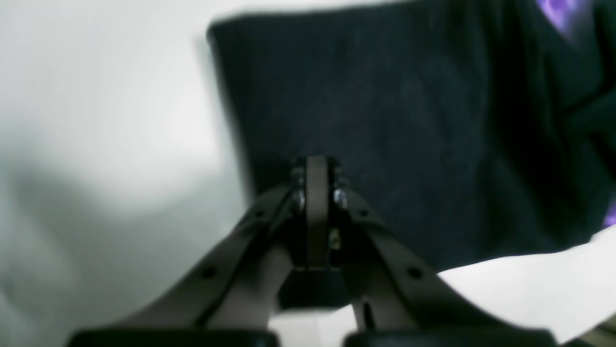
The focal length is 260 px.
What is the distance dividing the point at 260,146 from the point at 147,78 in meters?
0.080

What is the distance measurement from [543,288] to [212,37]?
27.2cm

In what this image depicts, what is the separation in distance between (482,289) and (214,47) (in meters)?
0.235

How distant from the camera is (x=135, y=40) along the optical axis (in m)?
0.159

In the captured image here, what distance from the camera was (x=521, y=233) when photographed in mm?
176

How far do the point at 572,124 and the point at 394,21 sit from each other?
0.145 m

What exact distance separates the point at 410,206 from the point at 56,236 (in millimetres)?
221

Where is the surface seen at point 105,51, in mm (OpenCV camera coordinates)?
(-127, -76, 158)

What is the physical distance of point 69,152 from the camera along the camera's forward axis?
0.157m

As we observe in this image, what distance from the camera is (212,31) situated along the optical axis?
0.526 ft

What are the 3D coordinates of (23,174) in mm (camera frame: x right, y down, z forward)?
(-177, -1, 156)

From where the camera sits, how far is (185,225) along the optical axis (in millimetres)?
156

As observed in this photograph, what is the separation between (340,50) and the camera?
167 millimetres

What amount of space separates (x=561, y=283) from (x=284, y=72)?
23.4cm

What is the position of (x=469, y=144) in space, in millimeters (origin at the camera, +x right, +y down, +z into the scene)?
(107, -22, 179)

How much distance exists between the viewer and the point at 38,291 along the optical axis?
0.154 m

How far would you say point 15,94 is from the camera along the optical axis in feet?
0.516

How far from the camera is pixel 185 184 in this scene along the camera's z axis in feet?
0.513
